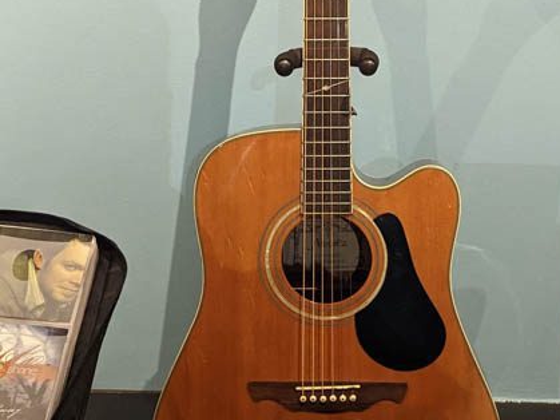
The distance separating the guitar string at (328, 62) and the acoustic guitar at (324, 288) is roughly 0.25 m.
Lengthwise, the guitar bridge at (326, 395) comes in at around 0.18 m.
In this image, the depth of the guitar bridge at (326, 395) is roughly 1.62 m.
